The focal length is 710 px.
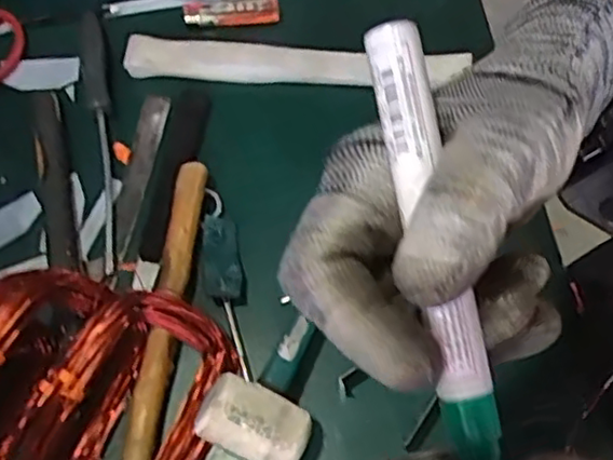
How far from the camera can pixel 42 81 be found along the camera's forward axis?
63.9cm

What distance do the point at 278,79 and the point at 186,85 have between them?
82mm

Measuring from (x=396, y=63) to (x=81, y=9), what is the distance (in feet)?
1.827

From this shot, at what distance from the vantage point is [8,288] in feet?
1.642

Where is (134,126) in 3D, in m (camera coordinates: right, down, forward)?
(-0.149, -0.090, 0.636)

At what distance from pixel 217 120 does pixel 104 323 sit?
8.09 inches

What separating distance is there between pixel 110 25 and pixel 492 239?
1.856 feet

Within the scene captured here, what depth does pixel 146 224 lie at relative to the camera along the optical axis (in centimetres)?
58.5

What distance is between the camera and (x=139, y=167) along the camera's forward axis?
0.609 metres

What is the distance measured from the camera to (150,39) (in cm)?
62.8

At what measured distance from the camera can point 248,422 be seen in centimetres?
46.5

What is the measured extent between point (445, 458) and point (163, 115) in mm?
482

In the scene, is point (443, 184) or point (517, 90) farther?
point (517, 90)

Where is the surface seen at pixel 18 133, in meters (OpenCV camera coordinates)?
(-0.243, -0.082, 0.624)

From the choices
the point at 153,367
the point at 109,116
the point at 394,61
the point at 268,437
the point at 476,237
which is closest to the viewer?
the point at 476,237

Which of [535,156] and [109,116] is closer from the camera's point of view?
[535,156]

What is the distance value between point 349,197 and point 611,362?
274mm

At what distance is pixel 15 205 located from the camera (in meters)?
0.603

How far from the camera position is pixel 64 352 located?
0.526 metres

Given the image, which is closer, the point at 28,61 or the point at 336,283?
the point at 336,283

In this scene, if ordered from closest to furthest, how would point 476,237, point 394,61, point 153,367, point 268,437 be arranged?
point 476,237, point 394,61, point 268,437, point 153,367

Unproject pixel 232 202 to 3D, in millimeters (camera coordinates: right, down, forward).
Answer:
(-60, -22, 593)

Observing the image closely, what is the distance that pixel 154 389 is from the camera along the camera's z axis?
521 mm
